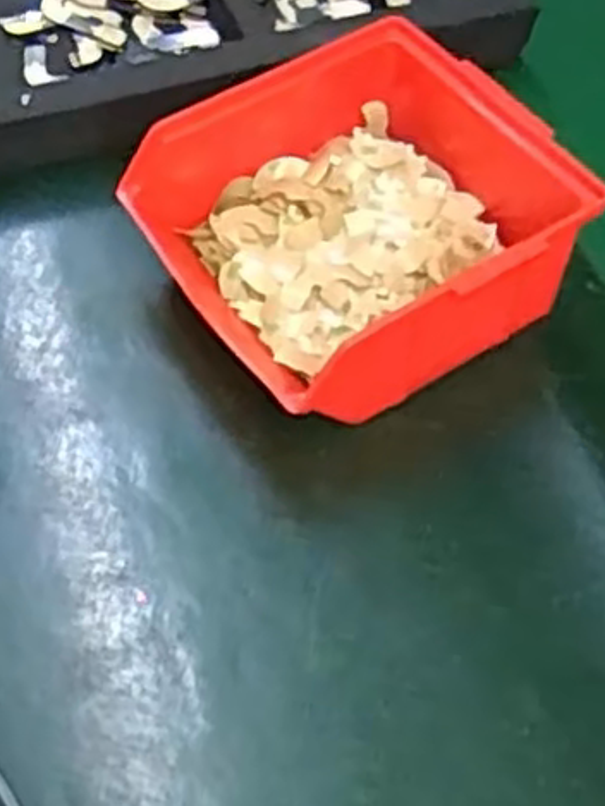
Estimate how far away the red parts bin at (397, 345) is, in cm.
40.2
